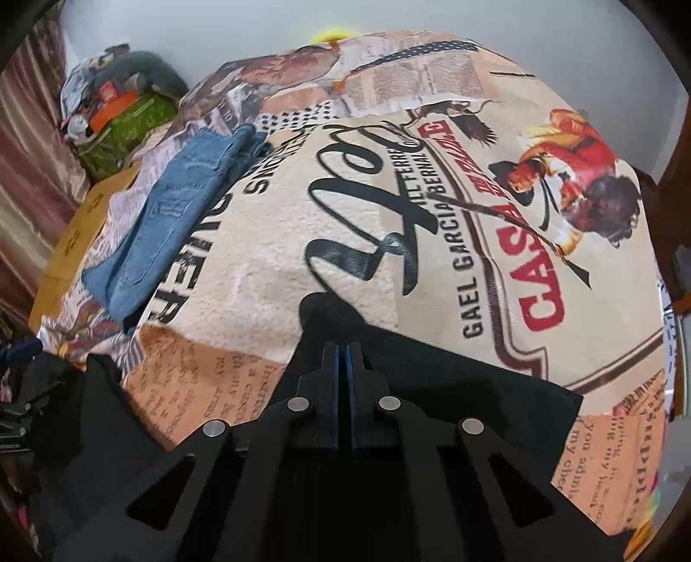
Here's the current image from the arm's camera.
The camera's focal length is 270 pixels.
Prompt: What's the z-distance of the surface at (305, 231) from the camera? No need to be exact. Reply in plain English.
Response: The distance from the camera to the surface at (305, 231) is 16 cm.

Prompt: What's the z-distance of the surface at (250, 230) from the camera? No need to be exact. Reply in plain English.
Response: The distance from the camera to the surface at (250, 230) is 18 cm.

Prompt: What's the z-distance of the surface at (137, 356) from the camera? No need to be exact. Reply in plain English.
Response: The distance from the camera to the surface at (137, 356) is 16 cm.

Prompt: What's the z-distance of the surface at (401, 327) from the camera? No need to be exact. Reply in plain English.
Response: The distance from the camera to the surface at (401, 327) is 14 cm.

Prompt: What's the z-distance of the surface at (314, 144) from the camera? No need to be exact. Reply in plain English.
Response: The distance from the camera to the surface at (314, 144) is 22 cm.

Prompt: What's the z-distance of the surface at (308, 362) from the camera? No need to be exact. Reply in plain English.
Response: The distance from the camera to the surface at (308, 362) is 14 cm.

